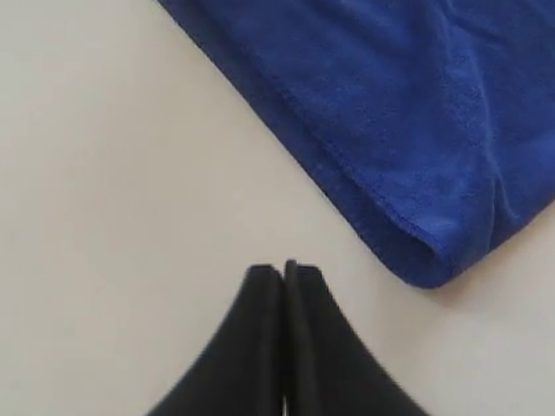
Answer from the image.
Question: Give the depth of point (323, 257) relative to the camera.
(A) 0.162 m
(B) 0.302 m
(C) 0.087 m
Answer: B

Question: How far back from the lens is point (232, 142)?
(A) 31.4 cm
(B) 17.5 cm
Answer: A

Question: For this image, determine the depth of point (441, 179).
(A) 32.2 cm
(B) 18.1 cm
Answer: A

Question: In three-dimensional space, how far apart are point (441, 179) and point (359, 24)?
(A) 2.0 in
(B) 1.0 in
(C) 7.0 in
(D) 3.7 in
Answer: D

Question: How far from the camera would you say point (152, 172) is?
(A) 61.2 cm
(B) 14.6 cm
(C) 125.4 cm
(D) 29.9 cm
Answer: D

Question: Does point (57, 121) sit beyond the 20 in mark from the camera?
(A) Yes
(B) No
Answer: B

